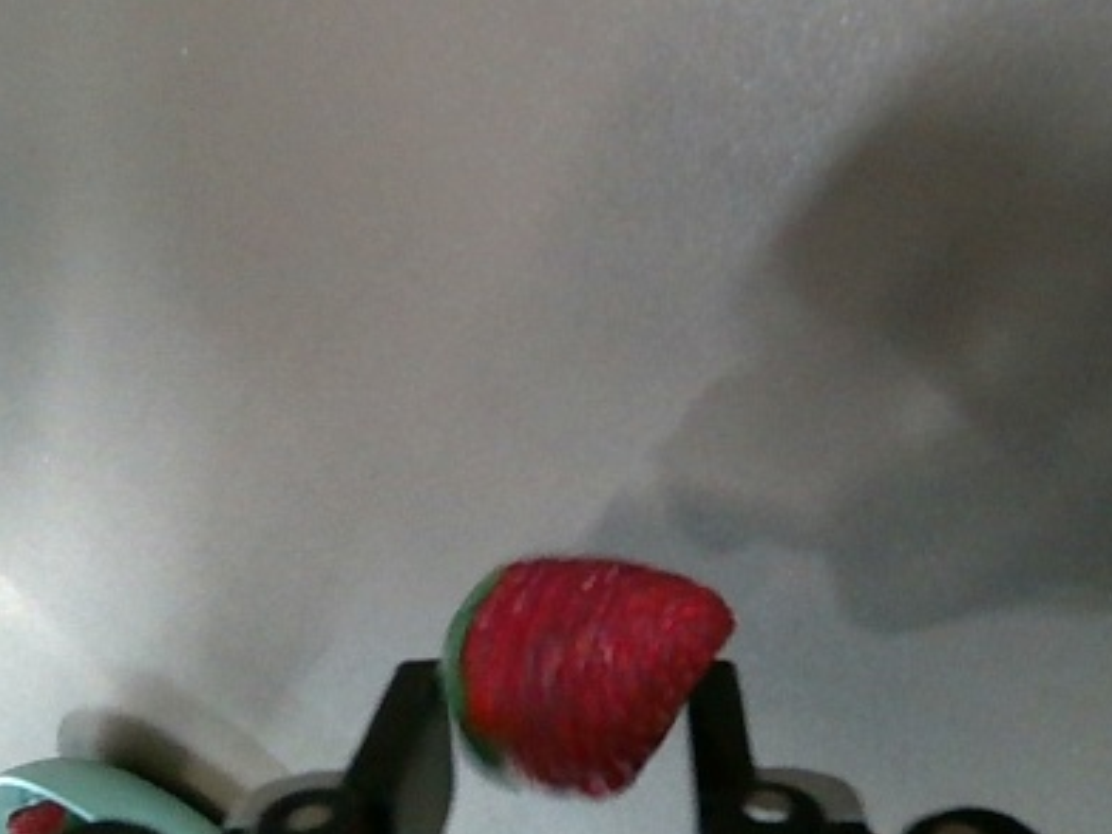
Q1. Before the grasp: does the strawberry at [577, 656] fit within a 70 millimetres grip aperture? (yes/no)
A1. yes

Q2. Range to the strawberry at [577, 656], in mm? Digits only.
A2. 139

